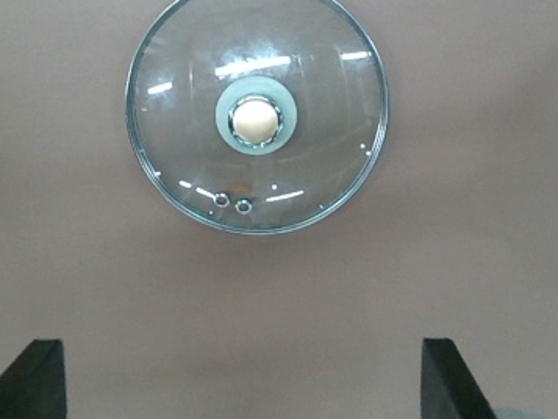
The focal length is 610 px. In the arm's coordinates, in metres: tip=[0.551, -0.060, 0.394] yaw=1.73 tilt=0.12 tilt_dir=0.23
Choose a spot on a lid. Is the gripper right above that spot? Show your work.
Lid: at (258, 97)
Where the gripper would land: (267, 110)
Offset right in the picture: about -0.008 m
Offset up in the picture: about 0.009 m
Picture right, in the arm's axes = (cos(yaw), sin(yaw)) = (cos(1.73), sin(1.73)) = (-0.159, 0.987)
Picture up, in the arm's axes = (-sin(yaw), cos(yaw)) = (-0.987, -0.159)
Move = offset right * picture right + offset up * picture up = -0.008 * (-0.159, 0.987) + 0.009 * (-0.987, -0.159) = (-0.008, -0.009) m
Goal = tip + move = (0.551, -0.060) + (-0.008, -0.009) = (0.543, -0.069) m
Length of the move = sqrt((-0.008)^2 + (-0.009)^2) = 0.012 m
Lined up (within 0.02 m)? 0.012 < 0.02, so yes
